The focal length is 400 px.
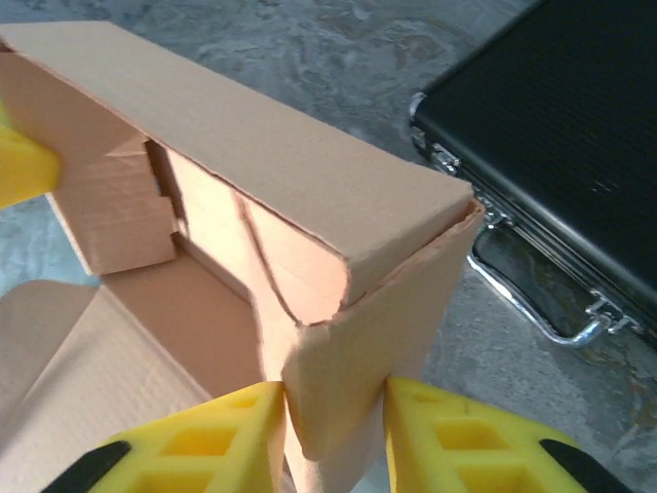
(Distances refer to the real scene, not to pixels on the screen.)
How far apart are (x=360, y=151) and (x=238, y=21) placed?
20.73 inches

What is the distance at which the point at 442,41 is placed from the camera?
40.3cm

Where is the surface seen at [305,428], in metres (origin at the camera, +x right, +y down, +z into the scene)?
(-0.005, 0.039, 0.085)

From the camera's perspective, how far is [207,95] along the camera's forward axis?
0.325 ft

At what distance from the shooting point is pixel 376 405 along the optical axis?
3.90 inches

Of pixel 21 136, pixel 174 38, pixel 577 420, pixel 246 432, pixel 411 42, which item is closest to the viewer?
pixel 246 432

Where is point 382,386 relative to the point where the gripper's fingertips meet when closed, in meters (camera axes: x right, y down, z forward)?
(0.011, -0.002, 0.001)

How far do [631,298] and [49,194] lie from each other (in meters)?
0.289

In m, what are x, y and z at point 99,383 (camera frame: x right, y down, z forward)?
(-0.098, 0.058, 0.169)

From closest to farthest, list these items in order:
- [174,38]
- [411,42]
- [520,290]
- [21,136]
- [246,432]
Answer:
[246,432]
[21,136]
[520,290]
[411,42]
[174,38]

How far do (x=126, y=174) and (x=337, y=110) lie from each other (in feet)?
0.916

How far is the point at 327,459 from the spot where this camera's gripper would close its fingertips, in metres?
0.016

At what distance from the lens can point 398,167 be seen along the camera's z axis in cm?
8.1

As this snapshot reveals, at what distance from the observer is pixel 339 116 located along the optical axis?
399 mm

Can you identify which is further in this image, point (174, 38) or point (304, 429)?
point (174, 38)

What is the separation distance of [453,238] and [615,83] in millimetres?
263

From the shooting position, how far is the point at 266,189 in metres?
0.071

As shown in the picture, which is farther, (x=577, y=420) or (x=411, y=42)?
(x=411, y=42)

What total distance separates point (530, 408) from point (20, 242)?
0.535 m

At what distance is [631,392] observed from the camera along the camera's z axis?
0.241m

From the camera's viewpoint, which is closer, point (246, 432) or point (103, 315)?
point (246, 432)

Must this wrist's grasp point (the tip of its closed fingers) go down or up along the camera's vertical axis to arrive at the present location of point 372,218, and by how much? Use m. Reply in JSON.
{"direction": "up", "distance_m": 0.040}

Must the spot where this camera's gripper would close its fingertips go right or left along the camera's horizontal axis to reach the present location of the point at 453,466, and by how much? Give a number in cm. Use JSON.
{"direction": "right", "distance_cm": 1.7}

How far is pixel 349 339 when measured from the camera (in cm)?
6.9

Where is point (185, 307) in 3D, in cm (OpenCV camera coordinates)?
(-6.5, 2.7, 17.9)

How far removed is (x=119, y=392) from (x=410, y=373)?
127 millimetres

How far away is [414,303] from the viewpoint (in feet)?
0.263
